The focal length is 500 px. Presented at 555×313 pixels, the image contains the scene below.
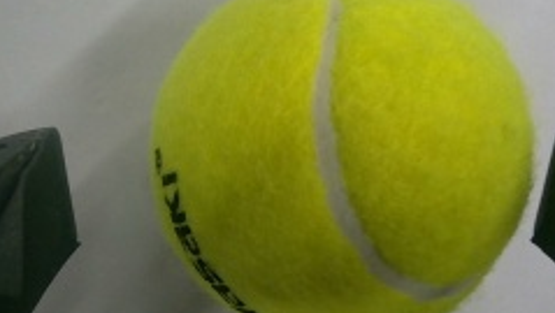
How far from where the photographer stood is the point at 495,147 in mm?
64

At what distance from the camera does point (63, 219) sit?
8.6 cm

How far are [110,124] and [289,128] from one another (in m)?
0.062

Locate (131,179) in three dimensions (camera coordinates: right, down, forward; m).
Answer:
(-0.034, 0.005, 0.116)

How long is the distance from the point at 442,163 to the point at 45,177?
6.0 cm

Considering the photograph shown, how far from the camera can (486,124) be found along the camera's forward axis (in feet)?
0.219

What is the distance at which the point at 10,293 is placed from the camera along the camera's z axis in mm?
71

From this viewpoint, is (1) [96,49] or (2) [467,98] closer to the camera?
(2) [467,98]

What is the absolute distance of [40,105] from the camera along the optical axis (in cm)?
10.9

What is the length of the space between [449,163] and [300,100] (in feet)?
0.076

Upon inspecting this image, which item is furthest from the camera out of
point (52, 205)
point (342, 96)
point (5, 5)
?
point (5, 5)

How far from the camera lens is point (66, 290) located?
11.4 cm

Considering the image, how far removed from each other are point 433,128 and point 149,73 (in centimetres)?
7.5

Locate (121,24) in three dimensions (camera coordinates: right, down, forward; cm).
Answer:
(-3.4, -2.9, 11.2)

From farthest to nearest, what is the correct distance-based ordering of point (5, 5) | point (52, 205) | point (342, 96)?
point (5, 5), point (52, 205), point (342, 96)

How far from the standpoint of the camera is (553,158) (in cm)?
9.2

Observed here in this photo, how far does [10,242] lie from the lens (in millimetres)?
71

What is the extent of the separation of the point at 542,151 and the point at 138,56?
12.0cm

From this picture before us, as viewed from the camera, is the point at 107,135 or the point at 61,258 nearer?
the point at 61,258

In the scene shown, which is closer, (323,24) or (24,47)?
(323,24)

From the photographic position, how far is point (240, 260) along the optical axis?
0.074 meters

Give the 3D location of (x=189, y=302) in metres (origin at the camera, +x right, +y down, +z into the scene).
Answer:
(-0.022, 0.036, 0.123)
